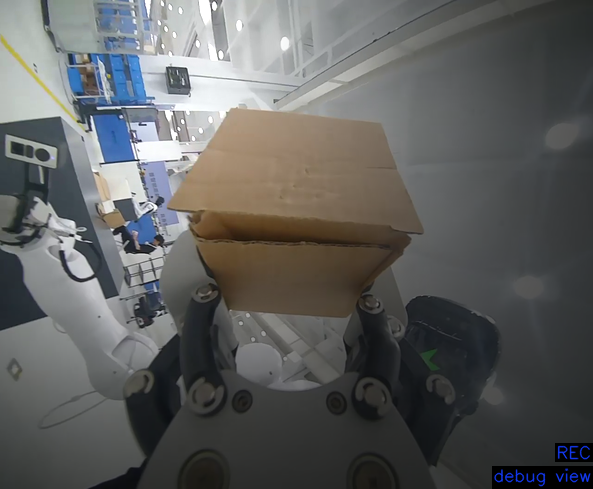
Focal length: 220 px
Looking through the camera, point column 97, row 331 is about 0.41 metres away.
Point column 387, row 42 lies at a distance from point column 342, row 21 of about 2.79 metres.
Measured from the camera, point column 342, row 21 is 5.84 metres away.
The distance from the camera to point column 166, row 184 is 7.16 metres.
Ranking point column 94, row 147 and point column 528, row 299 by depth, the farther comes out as point column 94, row 147.
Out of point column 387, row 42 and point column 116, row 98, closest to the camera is point column 387, row 42.
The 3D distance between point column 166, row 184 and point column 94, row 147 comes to 2.04 metres.
